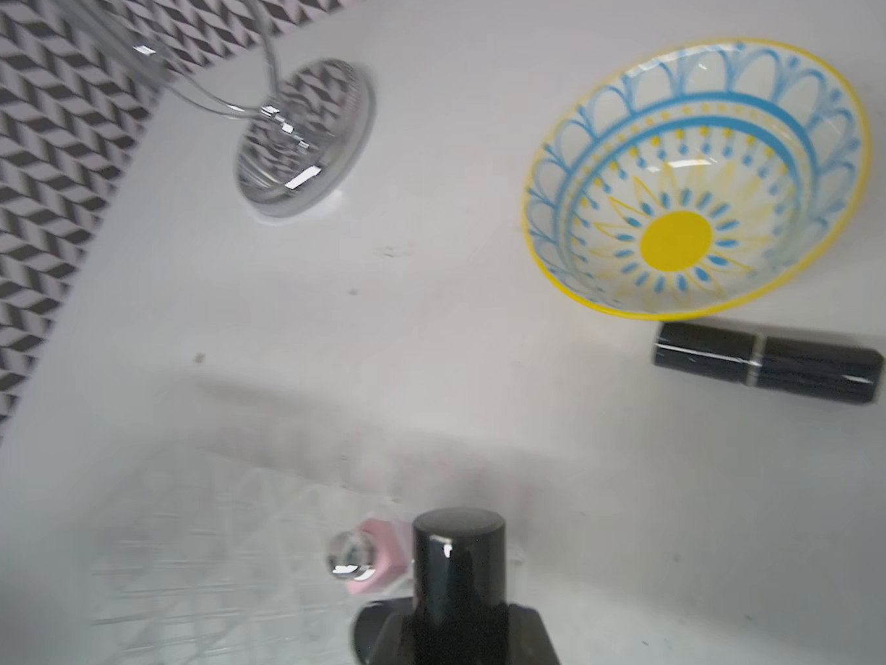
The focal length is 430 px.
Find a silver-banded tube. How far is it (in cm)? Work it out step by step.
Pixel: (765, 364)
Endpoints: (763, 389), (772, 336)
Span in pixels = √((772 - 763)² + (389 - 336)²) = 54 px
True span ≈ 1.9 cm
Depth = focal length × true span / span in pixels = 430 × 1.9 / 54 = 15.1 cm
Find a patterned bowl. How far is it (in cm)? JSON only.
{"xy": [794, 137], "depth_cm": 17.0}
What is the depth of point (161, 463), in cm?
34.1
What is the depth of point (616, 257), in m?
0.21
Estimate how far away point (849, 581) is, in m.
0.15
